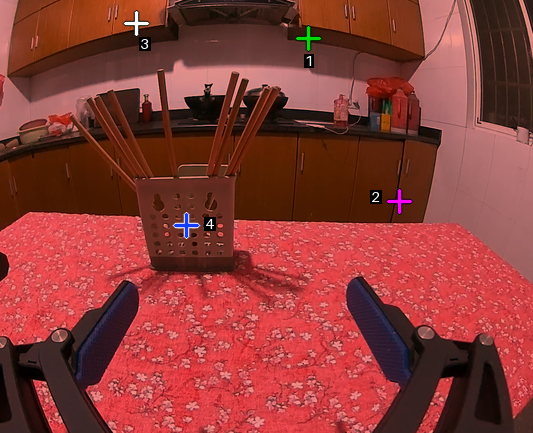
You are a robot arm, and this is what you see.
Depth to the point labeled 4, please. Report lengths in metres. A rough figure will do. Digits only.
0.3
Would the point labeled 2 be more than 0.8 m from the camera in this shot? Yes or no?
Yes.
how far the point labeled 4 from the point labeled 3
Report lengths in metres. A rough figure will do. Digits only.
1.7
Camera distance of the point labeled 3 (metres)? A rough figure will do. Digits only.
1.1
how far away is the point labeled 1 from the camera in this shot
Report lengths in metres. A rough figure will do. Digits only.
1.6
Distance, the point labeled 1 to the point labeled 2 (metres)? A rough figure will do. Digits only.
1.4
